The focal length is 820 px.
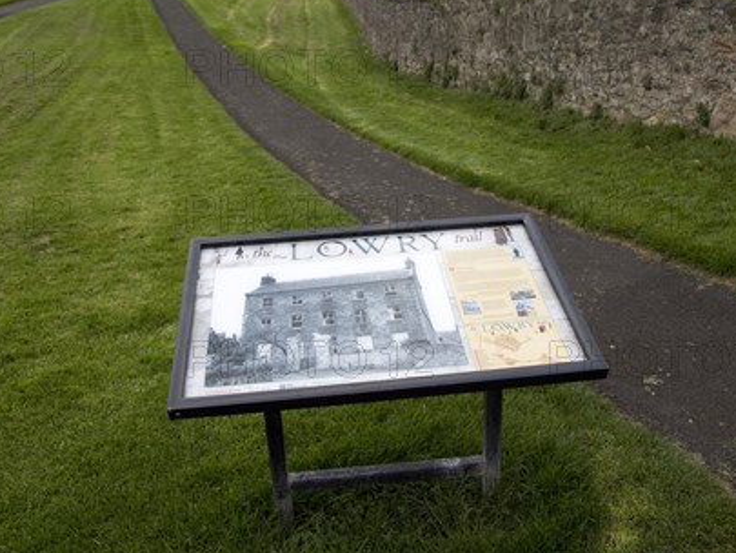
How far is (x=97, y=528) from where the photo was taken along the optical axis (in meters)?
4.06

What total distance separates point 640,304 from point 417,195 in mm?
3591

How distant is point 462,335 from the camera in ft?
11.9

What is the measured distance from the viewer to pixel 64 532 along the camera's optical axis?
4039 mm

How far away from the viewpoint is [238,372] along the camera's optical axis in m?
3.49

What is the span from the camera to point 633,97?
10.2 meters

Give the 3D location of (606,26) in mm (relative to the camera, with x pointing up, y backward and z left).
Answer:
(3231, -10523, -3076)

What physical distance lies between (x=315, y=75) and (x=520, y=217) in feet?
45.5

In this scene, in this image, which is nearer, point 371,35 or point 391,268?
point 391,268

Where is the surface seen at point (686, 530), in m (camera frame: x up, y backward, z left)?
(-1.20, -3.91, -1.51)

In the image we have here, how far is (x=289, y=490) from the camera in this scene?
399 centimetres

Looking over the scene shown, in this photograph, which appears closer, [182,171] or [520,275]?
[520,275]

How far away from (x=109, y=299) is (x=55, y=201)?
3.32 meters

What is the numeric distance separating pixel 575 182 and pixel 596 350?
18.0 feet

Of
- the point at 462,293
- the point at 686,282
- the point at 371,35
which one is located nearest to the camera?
the point at 462,293

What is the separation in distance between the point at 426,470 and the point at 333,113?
33.6 ft

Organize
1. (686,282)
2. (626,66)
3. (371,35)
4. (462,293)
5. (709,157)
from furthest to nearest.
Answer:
1. (371,35)
2. (626,66)
3. (709,157)
4. (686,282)
5. (462,293)

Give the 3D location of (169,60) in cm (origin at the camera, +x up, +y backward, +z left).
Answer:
(516, -1946, 475)

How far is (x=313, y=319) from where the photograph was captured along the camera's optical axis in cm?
374

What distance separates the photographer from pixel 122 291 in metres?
6.89

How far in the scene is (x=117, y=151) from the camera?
1194cm

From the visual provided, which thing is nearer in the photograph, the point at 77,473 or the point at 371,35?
the point at 77,473

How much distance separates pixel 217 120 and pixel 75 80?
572cm
